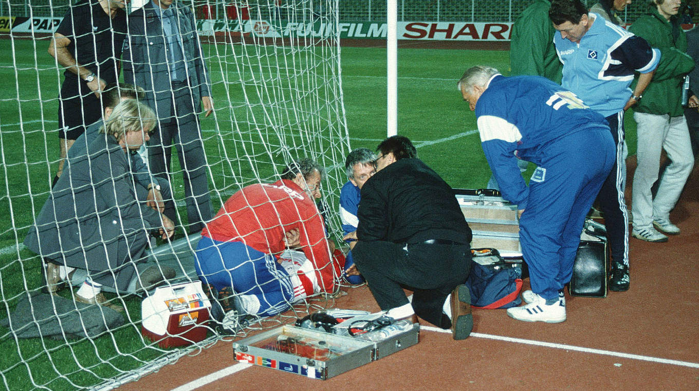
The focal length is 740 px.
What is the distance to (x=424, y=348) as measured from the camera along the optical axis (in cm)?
412

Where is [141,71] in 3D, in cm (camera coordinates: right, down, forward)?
(-162, -97, 579)

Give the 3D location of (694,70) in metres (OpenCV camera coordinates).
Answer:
(3.11, -1.12, 6.69)

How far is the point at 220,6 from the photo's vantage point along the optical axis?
6.55 meters

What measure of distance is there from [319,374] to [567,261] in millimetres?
1959

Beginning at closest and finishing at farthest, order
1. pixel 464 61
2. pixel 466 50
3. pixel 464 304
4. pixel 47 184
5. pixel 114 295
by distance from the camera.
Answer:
pixel 464 304 → pixel 114 295 → pixel 47 184 → pixel 464 61 → pixel 466 50

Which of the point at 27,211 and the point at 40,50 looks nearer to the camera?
the point at 27,211

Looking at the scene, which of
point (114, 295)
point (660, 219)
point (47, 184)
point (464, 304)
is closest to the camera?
point (464, 304)

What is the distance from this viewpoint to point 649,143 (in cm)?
603

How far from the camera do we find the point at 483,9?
28.0 meters

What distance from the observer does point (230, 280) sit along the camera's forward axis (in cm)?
450

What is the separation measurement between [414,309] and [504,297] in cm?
65

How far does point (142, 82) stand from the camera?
584 cm

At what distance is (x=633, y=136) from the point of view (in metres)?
10.8

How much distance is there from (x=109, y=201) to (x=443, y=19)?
25.7 m

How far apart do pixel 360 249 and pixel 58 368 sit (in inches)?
70.0

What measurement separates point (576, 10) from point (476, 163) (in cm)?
440

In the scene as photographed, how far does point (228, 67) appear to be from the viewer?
61.9 ft

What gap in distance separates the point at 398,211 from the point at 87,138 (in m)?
2.12

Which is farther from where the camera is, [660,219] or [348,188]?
[660,219]

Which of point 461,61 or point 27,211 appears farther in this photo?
point 461,61

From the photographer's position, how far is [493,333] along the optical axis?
435 centimetres

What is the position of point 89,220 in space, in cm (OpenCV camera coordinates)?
(-160, 15, 456)
